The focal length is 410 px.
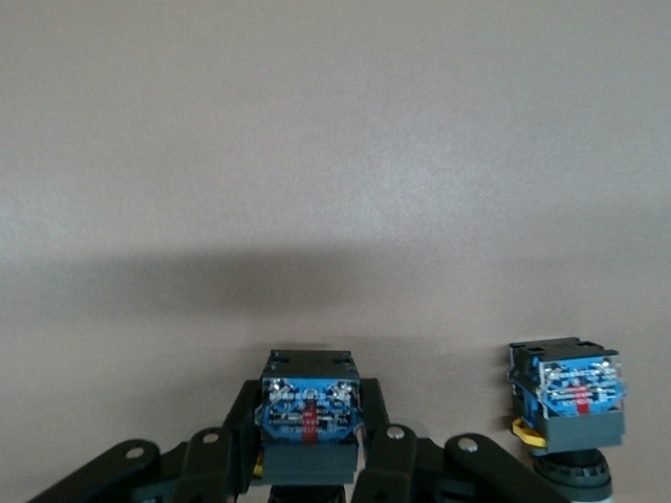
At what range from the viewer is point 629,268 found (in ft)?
0.608

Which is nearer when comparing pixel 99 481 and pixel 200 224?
pixel 99 481

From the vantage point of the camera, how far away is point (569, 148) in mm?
181

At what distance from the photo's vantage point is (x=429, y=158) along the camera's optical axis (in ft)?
0.588

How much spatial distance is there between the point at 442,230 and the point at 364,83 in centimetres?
7.3

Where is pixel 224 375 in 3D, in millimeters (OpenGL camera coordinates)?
(-51, -55, -182)

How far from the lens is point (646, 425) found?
0.624ft

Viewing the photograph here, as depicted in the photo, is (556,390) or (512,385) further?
(512,385)

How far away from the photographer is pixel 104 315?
17.8 centimetres

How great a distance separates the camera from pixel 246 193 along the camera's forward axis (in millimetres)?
177

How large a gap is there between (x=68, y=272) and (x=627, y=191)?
253 mm

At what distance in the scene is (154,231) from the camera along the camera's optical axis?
6.97 inches

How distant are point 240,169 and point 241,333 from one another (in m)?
0.073

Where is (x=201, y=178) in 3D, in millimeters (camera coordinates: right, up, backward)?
(-59, 32, -176)

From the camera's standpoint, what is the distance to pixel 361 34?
0.175 m

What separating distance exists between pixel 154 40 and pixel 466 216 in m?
0.155

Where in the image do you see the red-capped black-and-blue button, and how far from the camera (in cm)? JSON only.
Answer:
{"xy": [308, 414], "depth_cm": 13.8}
